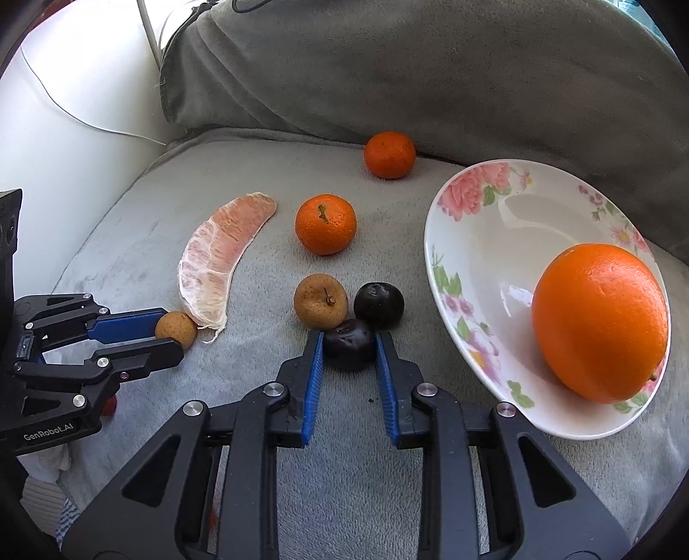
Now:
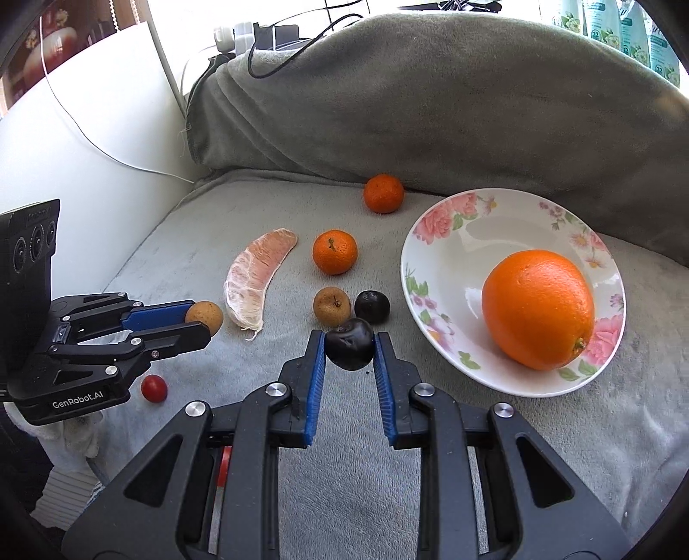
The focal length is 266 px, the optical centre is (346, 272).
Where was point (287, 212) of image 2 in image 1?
[267, 173]
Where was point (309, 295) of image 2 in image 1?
[289, 282]
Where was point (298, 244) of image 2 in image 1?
[278, 212]
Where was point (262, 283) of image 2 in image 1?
[227, 264]
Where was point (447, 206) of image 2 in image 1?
[477, 174]
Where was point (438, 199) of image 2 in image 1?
[458, 167]
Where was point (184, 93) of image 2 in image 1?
[163, 47]
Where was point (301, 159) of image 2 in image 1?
[288, 113]
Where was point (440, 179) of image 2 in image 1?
[460, 145]
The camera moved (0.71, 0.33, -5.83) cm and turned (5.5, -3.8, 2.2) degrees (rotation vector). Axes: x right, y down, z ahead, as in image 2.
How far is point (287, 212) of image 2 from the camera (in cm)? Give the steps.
Match in image 1: (267, 173)
Lens distortion: too large to triangulate
Estimated depth: about 30.2 cm
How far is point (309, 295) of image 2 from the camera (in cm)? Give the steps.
Match in image 1: (289, 282)
Lens distortion: small
Corrected for the turn = (289, 282) rotated by (-5.5, 3.8, -2.2) degrees = (308, 309)
Shift in y = 309 - 295 = 14 px
Pixels from centre = 309 - 272 = 37 px
Depth = (focal length * move down - pixels from centre * move ahead) / shift = (266 * 0.33 - 37 * (-5.83)) / 14 = (87.78 - (-215.71)) / 14 = 303.49 / 14 = 21.7 cm
